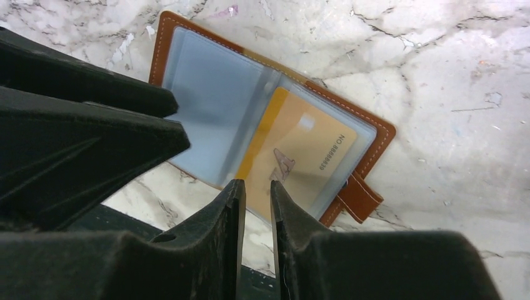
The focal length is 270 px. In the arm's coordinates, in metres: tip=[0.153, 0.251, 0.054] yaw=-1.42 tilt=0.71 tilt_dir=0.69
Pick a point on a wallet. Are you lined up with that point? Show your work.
Wallet: pixel (273, 129)
Going straight down, the gripper lands at: (279, 167)
Error right in the image ≈ -0.004 m
Error up in the image ≈ 0.025 m
Image right, in the arm's axes = (cos(yaw), sin(yaw)) = (cos(-1.42), sin(-1.42)) = (0.150, -0.989)
Image up, in the arm's axes = (-sin(yaw), cos(yaw)) = (0.989, 0.150)
Move = error right × image right + error up × image up = -0.004 × (0.150, -0.989) + 0.025 × (0.989, 0.150) = (0.024, 0.008) m
Target = tip + move = (0.153, 0.251) + (0.024, 0.008) = (0.177, 0.259) m
Distance to move = √(0.024² + 0.008²) = 0.025 m
Lined up (within 0.02 m)? 0.025 ≥ 0.02, so no
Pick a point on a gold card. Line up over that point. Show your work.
Gold card: pixel (302, 140)
Going straight down, the gripper lands at: (279, 167)
Error right in the image ≈ 0.015 m
Error up in the image ≈ 0.020 m
Image right, in the arm's axes = (cos(yaw), sin(yaw)) = (cos(-1.42), sin(-1.42)) = (0.150, -0.989)
Image up, in the arm's axes = (-sin(yaw), cos(yaw)) = (0.989, 0.150)
Move = error right × image right + error up × image up = 0.015 × (0.150, -0.989) + 0.020 × (0.989, 0.150) = (0.022, -0.012) m
Target = tip + move = (0.153, 0.251) + (0.022, -0.012) = (0.175, 0.239) m
Distance to move = √(0.022² + (-0.012)²) = 0.025 m
Already lined up (within 0.02 m)? 0.025 ≥ 0.02, so no
